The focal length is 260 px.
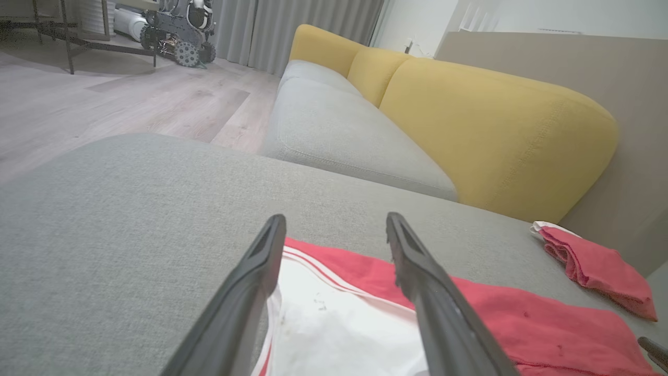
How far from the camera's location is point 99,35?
7.168 feet

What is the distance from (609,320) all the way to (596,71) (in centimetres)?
88.5

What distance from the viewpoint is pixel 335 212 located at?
338 millimetres

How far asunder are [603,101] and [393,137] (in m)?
0.64

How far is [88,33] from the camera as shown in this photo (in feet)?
7.06

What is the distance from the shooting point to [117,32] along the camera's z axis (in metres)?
2.50

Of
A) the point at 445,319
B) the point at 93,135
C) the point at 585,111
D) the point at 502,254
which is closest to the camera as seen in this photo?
the point at 445,319

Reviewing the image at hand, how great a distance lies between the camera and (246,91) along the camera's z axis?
7.182 feet

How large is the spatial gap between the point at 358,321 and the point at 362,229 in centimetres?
14.8

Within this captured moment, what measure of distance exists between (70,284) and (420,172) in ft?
2.32

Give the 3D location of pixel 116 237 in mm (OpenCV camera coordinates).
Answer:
(-185, 32, 212)

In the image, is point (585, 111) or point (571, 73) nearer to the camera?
point (585, 111)

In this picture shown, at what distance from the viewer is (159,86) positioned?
1.62m

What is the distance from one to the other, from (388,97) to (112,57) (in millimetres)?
2067

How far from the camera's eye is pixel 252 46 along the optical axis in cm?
313.1

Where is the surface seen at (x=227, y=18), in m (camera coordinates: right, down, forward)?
(-1.259, -2.144, 2.946)

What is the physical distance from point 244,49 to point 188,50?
3.491ft

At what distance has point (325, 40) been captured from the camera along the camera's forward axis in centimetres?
246.8

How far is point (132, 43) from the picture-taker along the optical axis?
2.37 metres

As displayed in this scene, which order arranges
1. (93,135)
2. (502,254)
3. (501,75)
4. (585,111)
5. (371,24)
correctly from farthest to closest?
(371,24), (93,135), (501,75), (585,111), (502,254)

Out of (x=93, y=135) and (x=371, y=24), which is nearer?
(x=93, y=135)

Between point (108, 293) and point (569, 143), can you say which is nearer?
point (108, 293)

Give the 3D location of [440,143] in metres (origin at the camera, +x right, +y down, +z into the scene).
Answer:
(0.397, -0.210, 0.946)
